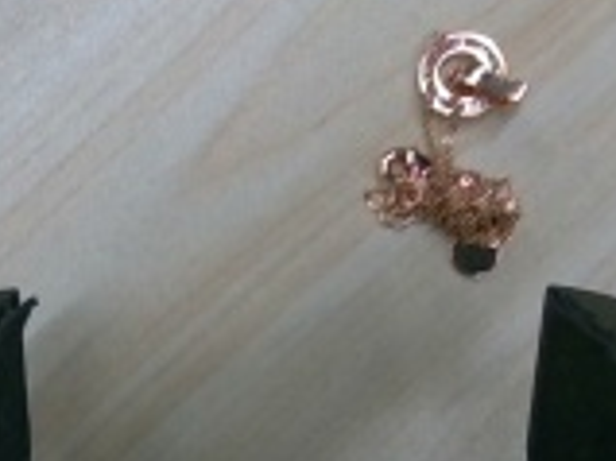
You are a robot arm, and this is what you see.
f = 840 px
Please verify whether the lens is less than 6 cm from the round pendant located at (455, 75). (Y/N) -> N.
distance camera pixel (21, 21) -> 11.5 cm.
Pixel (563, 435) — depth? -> 9.0 cm.
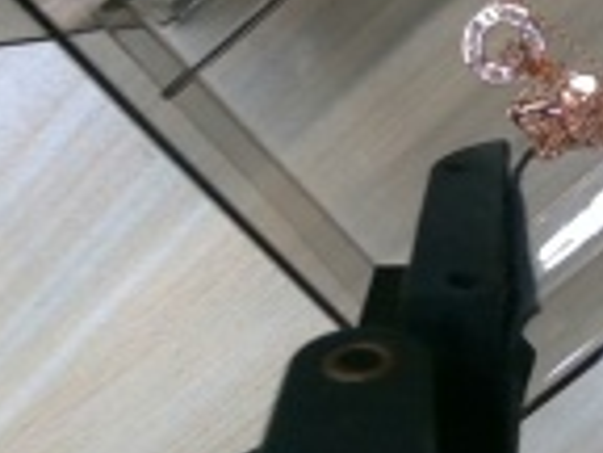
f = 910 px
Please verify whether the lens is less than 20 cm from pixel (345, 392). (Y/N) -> Y.
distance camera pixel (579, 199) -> 17.1 cm.
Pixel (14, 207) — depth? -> 19.2 cm.
